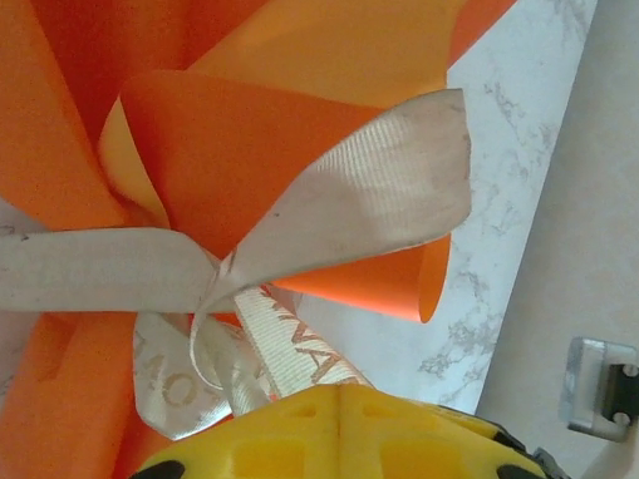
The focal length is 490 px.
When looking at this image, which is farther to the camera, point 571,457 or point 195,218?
point 571,457

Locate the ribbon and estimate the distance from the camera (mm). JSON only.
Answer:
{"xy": [349, 198], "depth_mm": 97}

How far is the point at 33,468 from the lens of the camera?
0.488ft

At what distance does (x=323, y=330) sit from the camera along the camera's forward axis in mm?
343

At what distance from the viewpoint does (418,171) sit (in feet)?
0.317

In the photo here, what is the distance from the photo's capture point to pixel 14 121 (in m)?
0.129

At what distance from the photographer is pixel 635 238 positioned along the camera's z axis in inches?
21.57

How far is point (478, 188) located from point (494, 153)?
0.036 meters

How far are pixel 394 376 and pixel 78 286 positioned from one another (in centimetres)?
34.2

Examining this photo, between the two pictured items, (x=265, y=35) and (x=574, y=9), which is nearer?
(x=265, y=35)

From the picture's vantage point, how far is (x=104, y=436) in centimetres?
15.0

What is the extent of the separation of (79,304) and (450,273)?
37.0cm

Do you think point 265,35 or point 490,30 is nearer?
point 265,35

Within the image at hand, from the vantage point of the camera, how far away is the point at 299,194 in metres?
0.100

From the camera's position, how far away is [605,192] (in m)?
0.569

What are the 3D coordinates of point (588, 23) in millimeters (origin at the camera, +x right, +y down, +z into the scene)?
(297, -240, 539)

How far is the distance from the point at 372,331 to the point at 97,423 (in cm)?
26.4

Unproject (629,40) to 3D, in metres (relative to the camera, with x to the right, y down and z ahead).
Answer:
(0.358, -0.230, 0.559)
